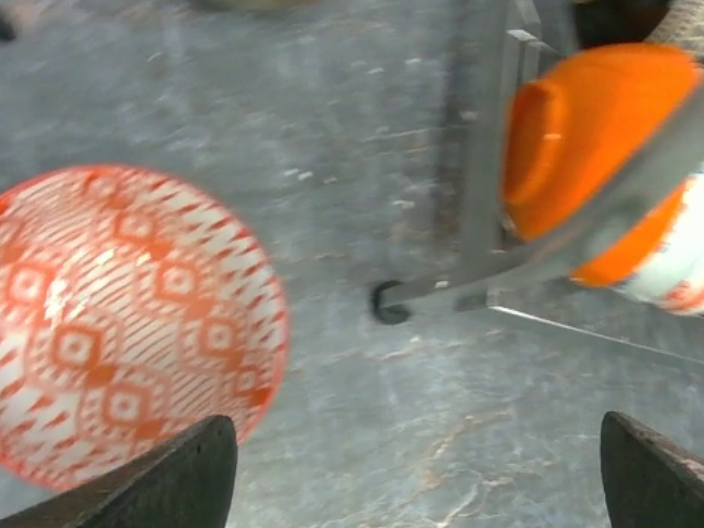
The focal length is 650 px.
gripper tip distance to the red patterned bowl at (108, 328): 18 cm
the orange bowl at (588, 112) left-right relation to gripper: Right
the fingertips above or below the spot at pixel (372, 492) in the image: Above
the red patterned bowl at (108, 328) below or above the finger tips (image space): Above
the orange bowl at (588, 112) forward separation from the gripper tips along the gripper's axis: 17 cm
